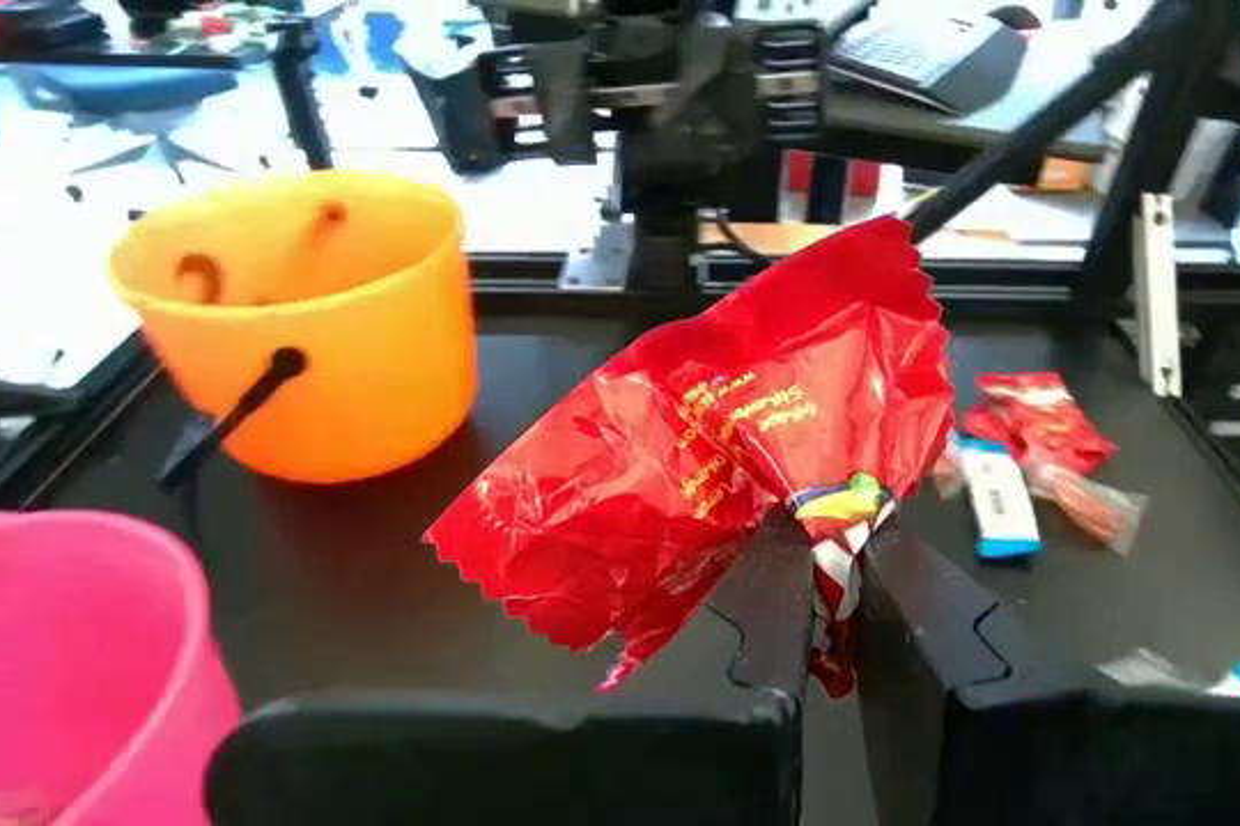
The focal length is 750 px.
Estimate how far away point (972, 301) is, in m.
0.605
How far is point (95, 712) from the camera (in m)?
0.291
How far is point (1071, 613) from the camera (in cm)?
38.2
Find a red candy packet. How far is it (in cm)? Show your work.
Location: (770, 402)
Opposite edges: (505, 604), (944, 369)
Size in pixels = √((944 - 505)² + (604 - 369)²) = 498 px
Real size ≈ 6.9 cm
Distance from the camera = focal length × real size / size in pixels = 750 × 6.9 / 498 = 10.4 cm
